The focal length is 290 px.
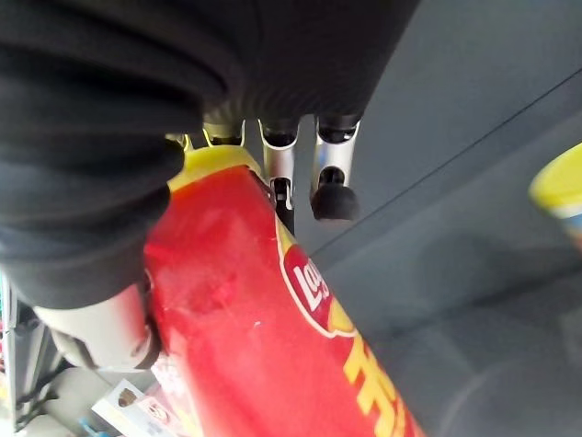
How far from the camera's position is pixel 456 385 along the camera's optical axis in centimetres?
38.5

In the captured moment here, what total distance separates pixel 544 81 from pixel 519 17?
6.8cm

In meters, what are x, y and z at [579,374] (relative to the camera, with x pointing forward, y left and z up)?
(0.304, -0.301, -0.163)

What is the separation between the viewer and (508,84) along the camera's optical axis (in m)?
0.33

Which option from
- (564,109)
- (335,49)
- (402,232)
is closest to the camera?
(335,49)

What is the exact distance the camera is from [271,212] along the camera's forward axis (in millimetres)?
101

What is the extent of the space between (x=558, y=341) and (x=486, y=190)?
0.647 ft

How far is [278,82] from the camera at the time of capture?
0.07m

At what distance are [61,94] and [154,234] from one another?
0.168 feet

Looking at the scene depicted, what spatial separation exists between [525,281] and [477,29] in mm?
315

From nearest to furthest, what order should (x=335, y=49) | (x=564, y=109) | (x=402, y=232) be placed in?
(x=335, y=49) → (x=564, y=109) → (x=402, y=232)

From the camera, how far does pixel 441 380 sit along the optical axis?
1.333 feet

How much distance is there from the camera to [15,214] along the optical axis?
0.04m

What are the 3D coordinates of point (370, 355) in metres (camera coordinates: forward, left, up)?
(0.108, -0.029, -0.051)

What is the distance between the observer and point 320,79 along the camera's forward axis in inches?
2.96

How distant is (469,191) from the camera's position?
385mm

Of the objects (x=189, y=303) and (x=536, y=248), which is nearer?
(x=189, y=303)

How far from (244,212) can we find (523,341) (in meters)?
0.45

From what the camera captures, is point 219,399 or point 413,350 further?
point 413,350

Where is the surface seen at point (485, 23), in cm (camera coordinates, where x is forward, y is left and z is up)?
(31.2, -19.5, 19.7)

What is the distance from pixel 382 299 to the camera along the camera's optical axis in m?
0.52

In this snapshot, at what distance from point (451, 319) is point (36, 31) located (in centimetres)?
55.8

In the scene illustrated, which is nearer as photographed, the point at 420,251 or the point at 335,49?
the point at 335,49
